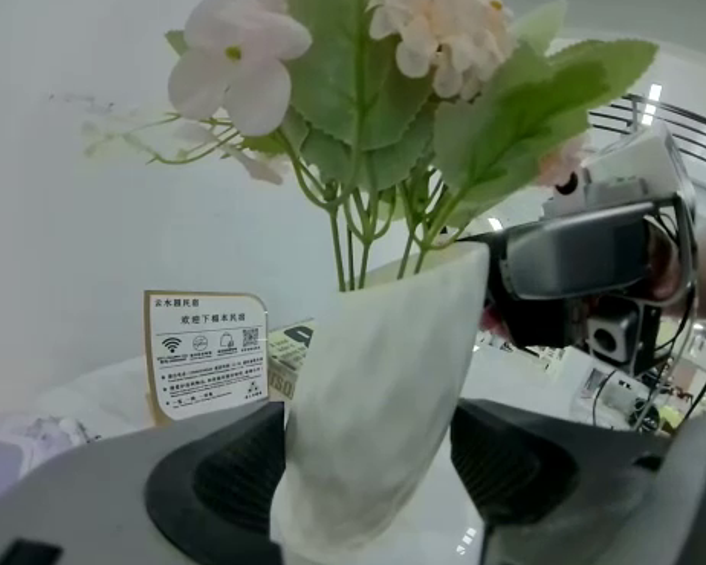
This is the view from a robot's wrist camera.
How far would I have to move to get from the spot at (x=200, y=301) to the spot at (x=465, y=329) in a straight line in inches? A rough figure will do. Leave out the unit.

8

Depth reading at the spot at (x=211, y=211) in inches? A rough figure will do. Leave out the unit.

11

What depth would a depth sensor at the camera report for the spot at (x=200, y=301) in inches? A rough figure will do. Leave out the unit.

7

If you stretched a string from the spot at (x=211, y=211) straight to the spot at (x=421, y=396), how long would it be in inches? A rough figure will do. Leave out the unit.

13

